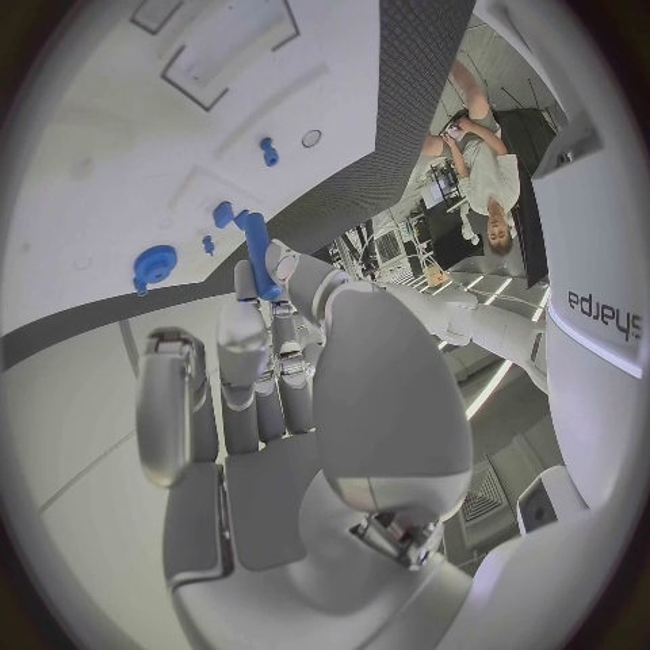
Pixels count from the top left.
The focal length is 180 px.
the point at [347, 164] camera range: 24cm
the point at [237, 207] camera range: 20cm
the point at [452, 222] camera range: 220cm
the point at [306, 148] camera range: 17cm
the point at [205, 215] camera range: 18cm
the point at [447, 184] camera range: 190cm
